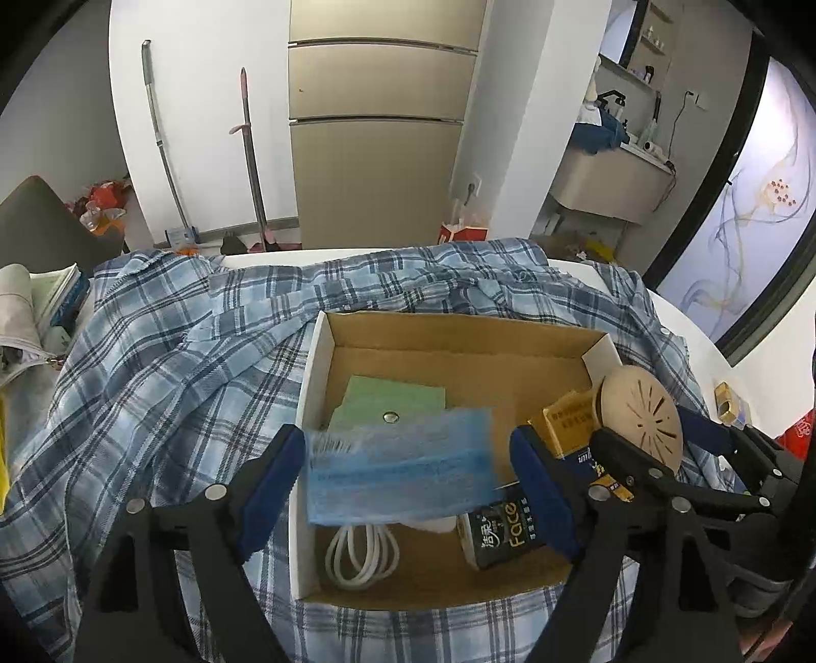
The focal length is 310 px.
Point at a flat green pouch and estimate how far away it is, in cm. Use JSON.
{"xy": [390, 406], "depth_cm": 20.0}
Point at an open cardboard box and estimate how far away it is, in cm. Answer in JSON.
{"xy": [462, 342], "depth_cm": 24.2}
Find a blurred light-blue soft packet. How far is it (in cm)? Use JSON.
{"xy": [401, 467], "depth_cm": 11.0}
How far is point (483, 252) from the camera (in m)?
0.340
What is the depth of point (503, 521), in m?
0.157
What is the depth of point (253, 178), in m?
0.938
